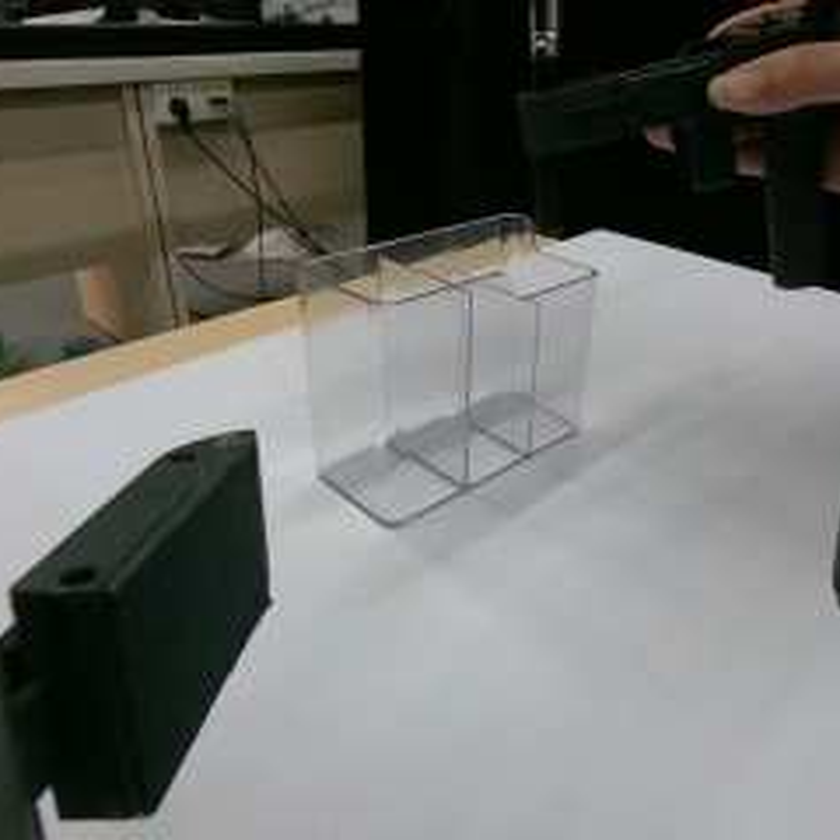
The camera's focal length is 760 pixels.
Would you mind estimating how wide the organiser is, in cm? Answer in JSON.
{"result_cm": 13.3}

distance camera the organiser
Report lengths in cm. Answer in JSON.
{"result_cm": 29.1}

